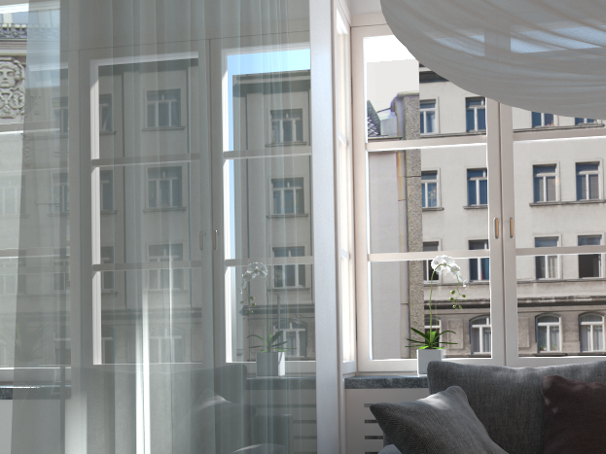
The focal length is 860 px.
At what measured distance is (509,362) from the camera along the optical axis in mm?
3859

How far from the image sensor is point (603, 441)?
2919mm

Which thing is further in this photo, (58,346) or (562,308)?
(562,308)

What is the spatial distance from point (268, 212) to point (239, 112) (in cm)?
36

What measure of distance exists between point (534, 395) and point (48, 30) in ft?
7.97

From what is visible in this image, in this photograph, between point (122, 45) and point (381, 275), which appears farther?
point (381, 275)

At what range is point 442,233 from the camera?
61.3 metres

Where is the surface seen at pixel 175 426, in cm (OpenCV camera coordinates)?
(-25, 40, 170)

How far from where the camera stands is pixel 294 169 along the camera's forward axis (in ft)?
9.49

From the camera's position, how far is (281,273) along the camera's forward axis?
2.64 metres

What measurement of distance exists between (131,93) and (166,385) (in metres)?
0.55

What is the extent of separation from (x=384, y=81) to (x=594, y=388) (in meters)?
60.8

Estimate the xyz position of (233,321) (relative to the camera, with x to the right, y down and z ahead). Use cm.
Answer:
(-17, 23, 213)

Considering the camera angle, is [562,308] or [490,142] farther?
[562,308]

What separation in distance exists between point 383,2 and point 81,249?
0.75m

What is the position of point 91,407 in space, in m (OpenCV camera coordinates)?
(-0.33, 0.29, 1.35)

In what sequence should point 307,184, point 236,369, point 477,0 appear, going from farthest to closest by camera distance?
1. point 307,184
2. point 236,369
3. point 477,0

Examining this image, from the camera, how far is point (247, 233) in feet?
7.52

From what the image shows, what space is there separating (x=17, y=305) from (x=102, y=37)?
53 centimetres

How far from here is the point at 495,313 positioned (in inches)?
154

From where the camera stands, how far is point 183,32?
189 centimetres

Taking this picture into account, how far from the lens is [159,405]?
162 cm

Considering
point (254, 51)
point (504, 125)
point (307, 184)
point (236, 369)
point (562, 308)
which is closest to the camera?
point (236, 369)
